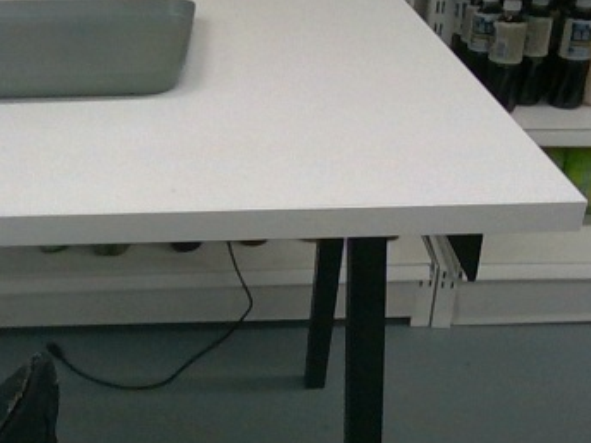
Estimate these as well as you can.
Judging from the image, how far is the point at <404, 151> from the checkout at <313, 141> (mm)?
63 millimetres
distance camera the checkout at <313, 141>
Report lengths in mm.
476 millimetres
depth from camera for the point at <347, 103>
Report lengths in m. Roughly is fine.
0.53 metres
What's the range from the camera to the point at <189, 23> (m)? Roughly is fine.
0.68 metres
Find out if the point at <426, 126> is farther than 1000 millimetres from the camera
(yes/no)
no
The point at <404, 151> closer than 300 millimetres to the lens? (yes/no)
no
